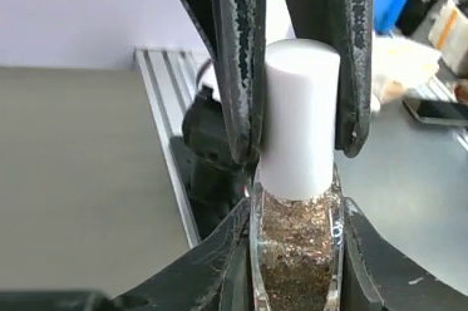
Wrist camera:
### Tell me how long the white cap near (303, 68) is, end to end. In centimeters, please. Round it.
Around 3 cm long.

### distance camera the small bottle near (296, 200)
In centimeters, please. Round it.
Estimated at 10 cm.

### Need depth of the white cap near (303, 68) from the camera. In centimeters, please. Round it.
Depth: 9 cm.

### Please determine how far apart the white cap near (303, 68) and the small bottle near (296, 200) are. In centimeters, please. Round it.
About 3 cm, straight-line.

